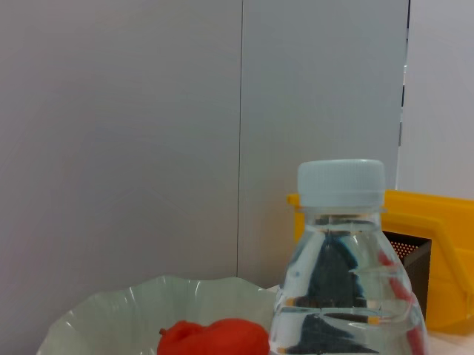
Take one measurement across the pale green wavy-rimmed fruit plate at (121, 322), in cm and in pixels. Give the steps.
True size ≈ 19.5 cm
Opposite edges: (44, 340), (268, 291)
Apparent size = √((268 - 44)² + (340 - 291)²) = 229 px
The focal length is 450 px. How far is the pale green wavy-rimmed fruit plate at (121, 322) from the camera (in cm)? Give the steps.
Distance from the camera = focal length × true size / apparent size = 450 × 19.5 / 229 = 38.3 cm
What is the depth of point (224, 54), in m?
0.531
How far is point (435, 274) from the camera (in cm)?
44.8
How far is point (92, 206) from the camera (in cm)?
44.2
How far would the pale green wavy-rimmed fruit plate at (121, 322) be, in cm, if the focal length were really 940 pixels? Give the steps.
Distance from the camera = focal length × true size / apparent size = 940 × 19.5 / 229 = 80.0 cm
